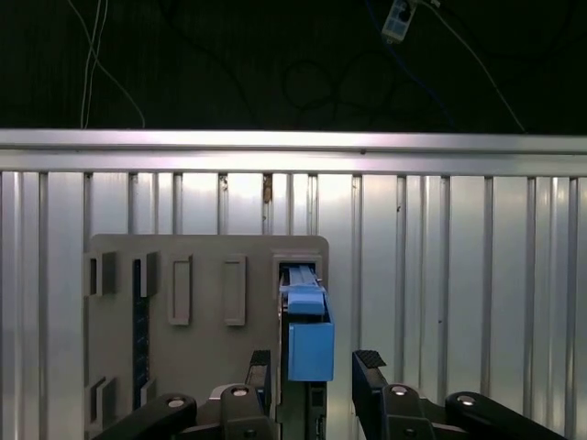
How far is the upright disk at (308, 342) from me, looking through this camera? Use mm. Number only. 165
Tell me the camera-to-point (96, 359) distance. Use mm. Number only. 316
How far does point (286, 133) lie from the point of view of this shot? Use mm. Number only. 322
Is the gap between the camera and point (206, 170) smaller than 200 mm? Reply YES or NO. NO
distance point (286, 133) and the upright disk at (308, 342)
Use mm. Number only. 207
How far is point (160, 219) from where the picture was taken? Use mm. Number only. 323
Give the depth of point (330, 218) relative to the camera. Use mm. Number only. 327
